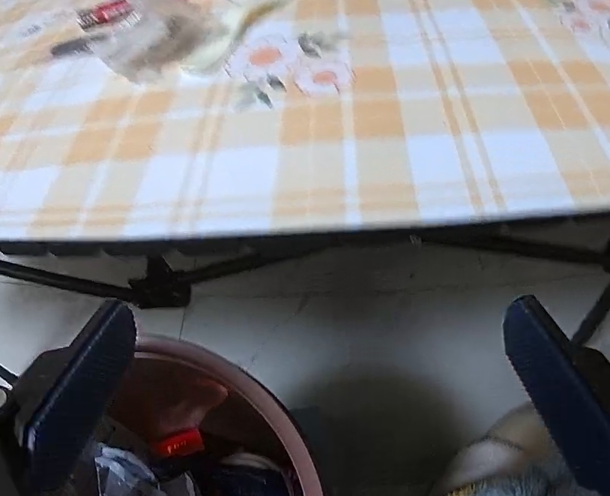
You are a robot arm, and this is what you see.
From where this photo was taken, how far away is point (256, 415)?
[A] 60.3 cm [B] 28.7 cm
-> B
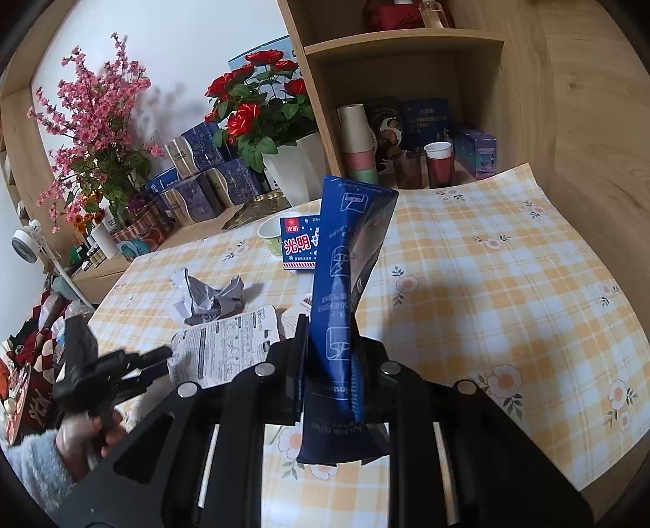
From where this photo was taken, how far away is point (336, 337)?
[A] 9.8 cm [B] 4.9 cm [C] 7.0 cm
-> A
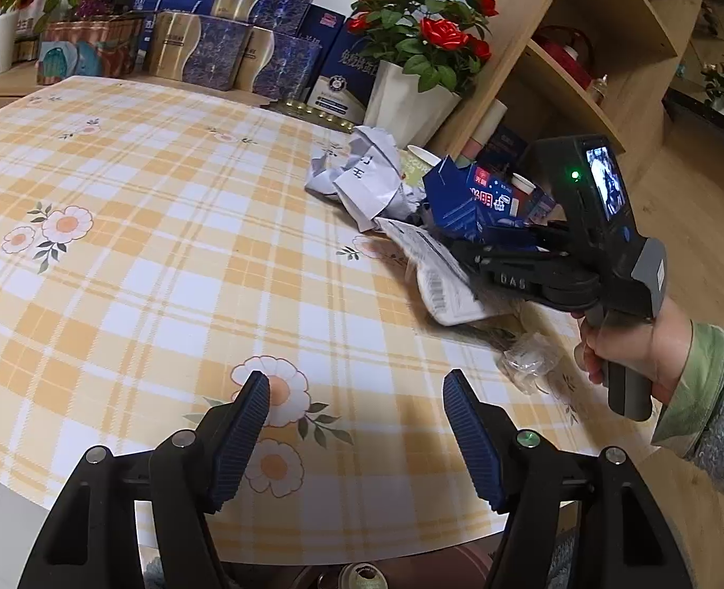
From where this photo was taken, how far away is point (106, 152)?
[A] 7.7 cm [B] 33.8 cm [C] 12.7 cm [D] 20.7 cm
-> D
